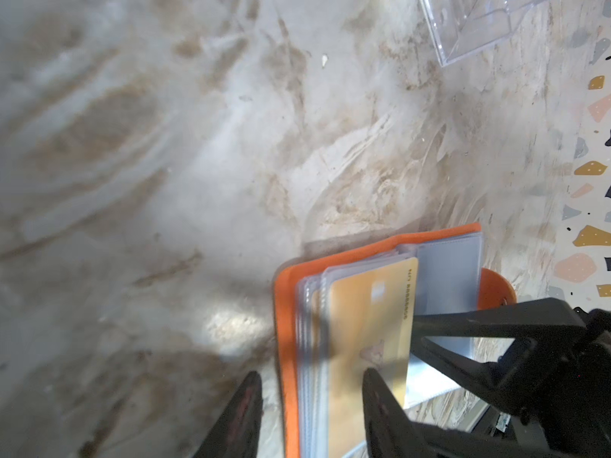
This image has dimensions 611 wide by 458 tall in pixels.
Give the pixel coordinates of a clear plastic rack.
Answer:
(473, 28)

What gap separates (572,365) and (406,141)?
4.88 inches

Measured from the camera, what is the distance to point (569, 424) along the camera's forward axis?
0.352 ft

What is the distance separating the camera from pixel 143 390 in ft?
0.239

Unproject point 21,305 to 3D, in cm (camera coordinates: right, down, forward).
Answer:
(-6.2, 1.6, 5.7)

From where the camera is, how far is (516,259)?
30.9 cm

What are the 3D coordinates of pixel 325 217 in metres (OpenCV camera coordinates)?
(0.009, -0.004, 0.108)

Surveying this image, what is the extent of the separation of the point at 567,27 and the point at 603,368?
379 millimetres

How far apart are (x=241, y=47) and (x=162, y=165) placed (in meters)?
0.040

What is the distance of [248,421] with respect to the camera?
7.2cm

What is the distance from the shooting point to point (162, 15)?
0.067 m

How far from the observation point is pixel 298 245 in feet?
0.330

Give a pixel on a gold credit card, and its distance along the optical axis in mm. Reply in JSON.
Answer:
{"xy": [366, 317], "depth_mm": 110}

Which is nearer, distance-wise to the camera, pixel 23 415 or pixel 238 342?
pixel 23 415

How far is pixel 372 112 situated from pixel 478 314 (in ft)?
0.344

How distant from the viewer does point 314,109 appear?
0.098 metres

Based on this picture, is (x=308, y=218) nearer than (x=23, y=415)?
No

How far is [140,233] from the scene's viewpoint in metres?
0.069

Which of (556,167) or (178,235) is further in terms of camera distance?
(556,167)
